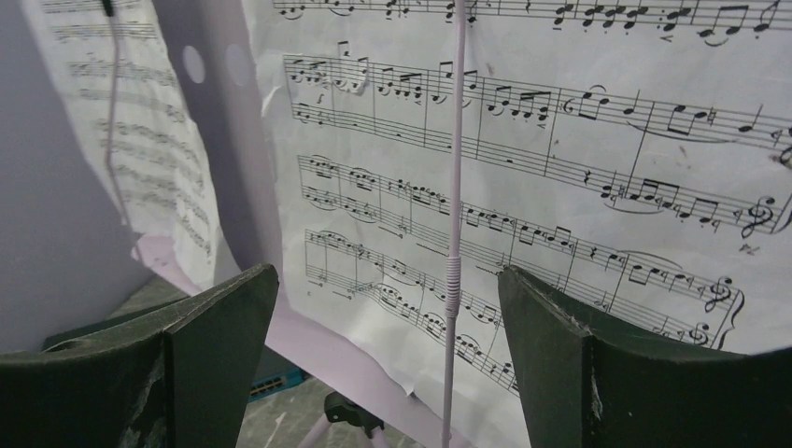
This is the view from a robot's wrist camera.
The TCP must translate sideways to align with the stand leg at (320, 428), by 0.077 m to the left.
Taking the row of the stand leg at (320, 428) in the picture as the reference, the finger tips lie above it.
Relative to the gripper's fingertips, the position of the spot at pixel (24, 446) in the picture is lower.
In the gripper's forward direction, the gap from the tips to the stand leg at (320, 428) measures 0.020 m.
